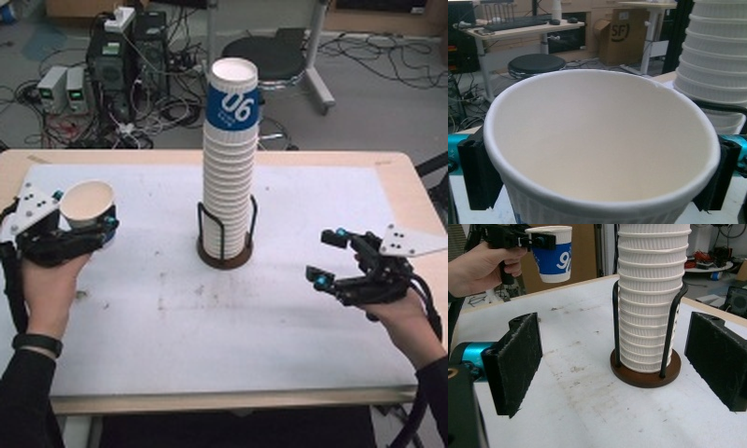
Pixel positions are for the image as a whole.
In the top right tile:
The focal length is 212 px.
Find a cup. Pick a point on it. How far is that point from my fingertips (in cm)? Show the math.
Where the fingertips would meet: at (586, 130), depth ≈ 11.4 cm
Cup: at (601, 161), depth ≈ 10.7 cm
Ahead = object depth - fingertip depth = 10.7 - 11.4 = -0.7 cm
Right of the fingertips ≈ 0.7 cm
Down from the fingertips ≈ 1.5 cm
Total distance = sqrt(ahead^2 + right^2 + down^2) = sqrt((-0.7)^2 + 0.7^2 + 1.5^2) = 1.8 cm
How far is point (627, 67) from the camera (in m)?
2.597
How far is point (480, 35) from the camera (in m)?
1.244
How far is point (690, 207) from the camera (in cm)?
25.4
